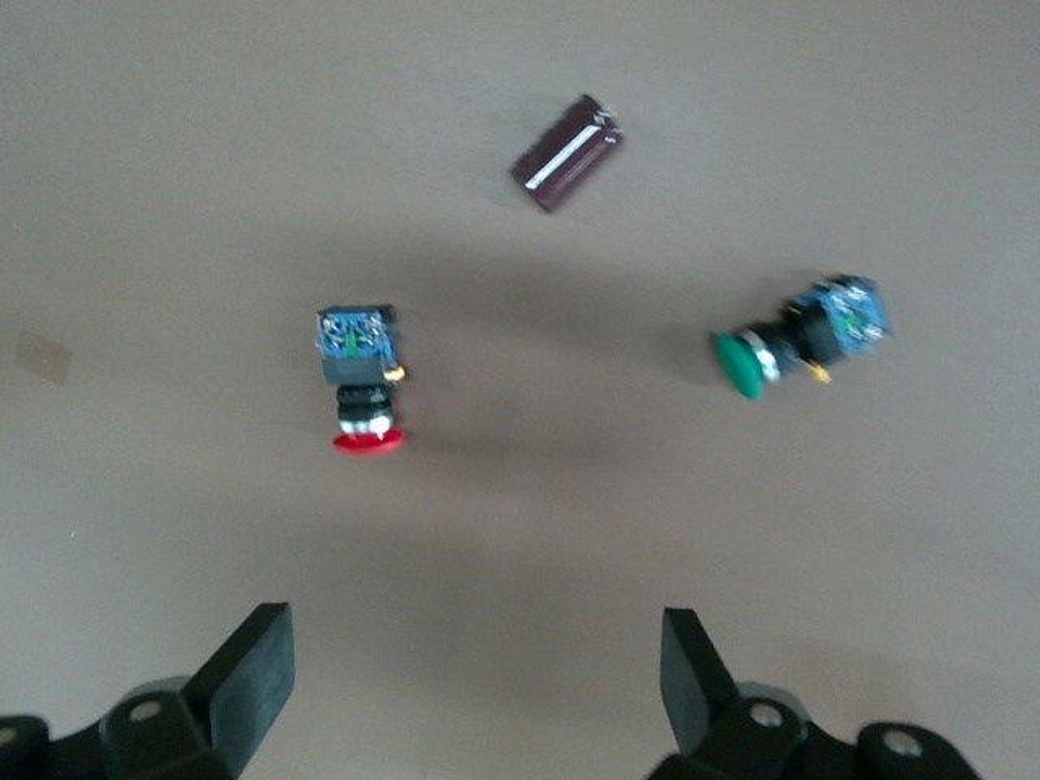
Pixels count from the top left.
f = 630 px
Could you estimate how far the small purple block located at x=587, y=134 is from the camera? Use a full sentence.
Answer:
The depth of the small purple block located at x=587, y=134 is 29.6 centimeters.
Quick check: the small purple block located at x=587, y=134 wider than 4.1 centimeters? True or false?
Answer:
False
